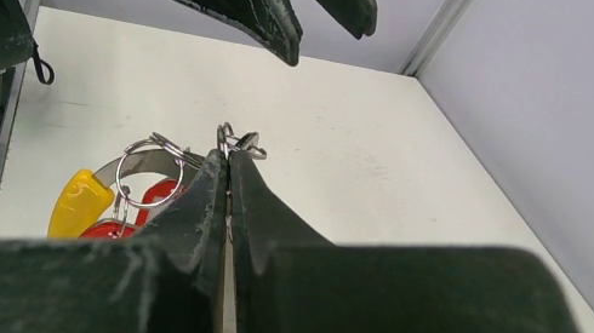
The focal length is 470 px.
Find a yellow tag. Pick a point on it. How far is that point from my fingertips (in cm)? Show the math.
Where the fingertips would meet: pixel (230, 161), depth ≈ 14.9 cm
Yellow tag: pixel (85, 197), depth ≈ 16.7 cm
Forward = object depth − fingertip depth = 16.7 − 14.9 = 1.8 cm
Right of the fingertips ≈ -5.2 cm
Down from the fingertips ≈ 1.5 cm
Distance = √(forward² + right² + down²) = √(1.8² + (-5.2)² + 1.5²) = 5.7 cm
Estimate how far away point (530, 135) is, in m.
0.726
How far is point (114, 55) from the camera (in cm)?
65.8
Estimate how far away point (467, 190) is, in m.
0.697
